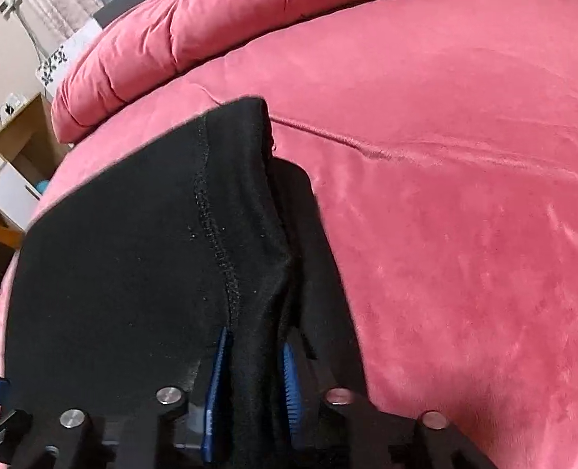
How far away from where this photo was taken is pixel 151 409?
6.3cm

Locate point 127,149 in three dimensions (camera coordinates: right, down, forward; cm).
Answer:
(-24.2, -13.3, 42.7)

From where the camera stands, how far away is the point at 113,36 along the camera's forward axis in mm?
553

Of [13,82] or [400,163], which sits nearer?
[400,163]

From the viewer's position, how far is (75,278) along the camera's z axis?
6.09 inches

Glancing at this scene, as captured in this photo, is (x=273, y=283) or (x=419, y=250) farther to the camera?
(x=419, y=250)

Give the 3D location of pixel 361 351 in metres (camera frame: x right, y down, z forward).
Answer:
(0.036, 0.056, 0.144)

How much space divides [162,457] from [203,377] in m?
0.030

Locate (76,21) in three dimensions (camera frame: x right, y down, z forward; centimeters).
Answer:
(-118.6, -128.7, 122.6)

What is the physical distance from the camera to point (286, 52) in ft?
1.404

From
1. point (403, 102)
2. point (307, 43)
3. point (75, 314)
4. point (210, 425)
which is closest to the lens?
point (210, 425)

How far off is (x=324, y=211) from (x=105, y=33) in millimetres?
791

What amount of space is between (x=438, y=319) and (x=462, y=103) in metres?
0.185

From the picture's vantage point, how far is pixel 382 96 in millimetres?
261

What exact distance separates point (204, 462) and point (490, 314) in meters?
0.142

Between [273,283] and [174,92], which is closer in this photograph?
[273,283]

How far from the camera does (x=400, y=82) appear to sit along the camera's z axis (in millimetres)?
268

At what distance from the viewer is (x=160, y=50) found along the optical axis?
1.797 ft

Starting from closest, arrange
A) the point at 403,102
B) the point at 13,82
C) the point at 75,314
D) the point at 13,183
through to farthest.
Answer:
the point at 75,314, the point at 403,102, the point at 13,183, the point at 13,82

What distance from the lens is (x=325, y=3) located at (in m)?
0.514

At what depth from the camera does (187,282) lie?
0.434 feet

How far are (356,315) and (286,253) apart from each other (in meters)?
0.057
